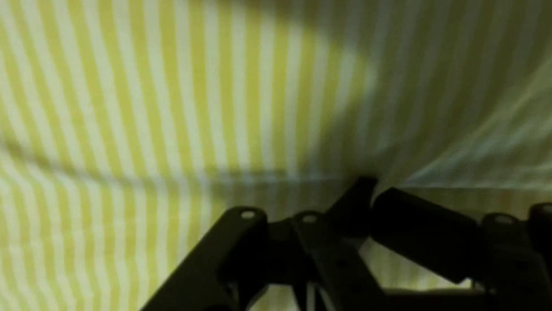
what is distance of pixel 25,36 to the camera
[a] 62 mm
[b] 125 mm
[b] 125 mm
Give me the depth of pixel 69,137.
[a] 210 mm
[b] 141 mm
[b] 141 mm
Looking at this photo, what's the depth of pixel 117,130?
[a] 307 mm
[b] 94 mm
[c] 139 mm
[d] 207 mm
[c] 139 mm
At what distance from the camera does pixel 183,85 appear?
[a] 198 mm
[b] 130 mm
[b] 130 mm
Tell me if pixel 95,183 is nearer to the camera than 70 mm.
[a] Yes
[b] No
[b] No
